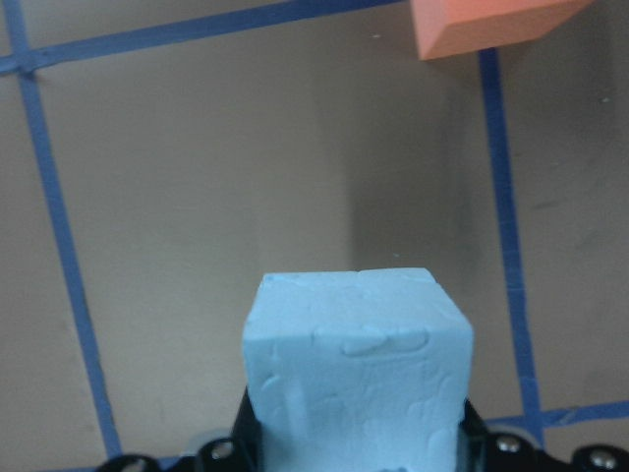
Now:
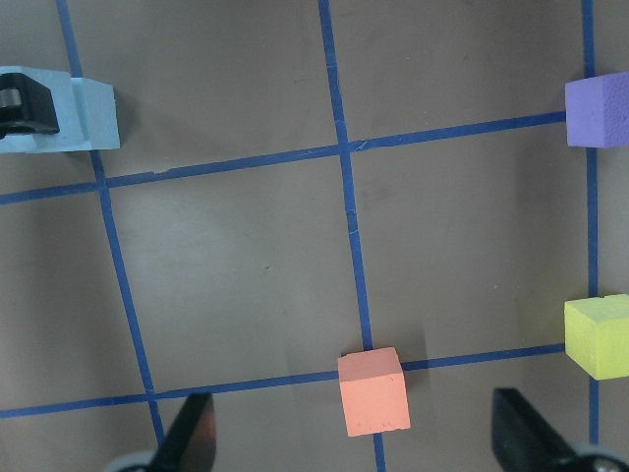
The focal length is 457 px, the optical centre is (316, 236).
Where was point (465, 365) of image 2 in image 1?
out of view
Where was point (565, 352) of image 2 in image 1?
out of view
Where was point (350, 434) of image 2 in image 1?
out of view
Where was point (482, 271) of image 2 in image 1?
out of view
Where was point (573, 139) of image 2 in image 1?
out of view
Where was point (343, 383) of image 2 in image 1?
out of view
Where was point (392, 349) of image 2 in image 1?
out of view
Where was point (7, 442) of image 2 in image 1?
out of view
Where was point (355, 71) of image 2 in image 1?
[555, 297]
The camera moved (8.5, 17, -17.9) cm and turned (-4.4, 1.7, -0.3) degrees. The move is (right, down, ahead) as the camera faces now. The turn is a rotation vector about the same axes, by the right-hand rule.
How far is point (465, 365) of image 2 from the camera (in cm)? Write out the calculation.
Match in image 1: out of view, so can't triangulate
Depth: about 48.9 cm
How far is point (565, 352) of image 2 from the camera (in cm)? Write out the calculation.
Match in image 1: out of view, so can't triangulate
Depth: about 47.9 cm
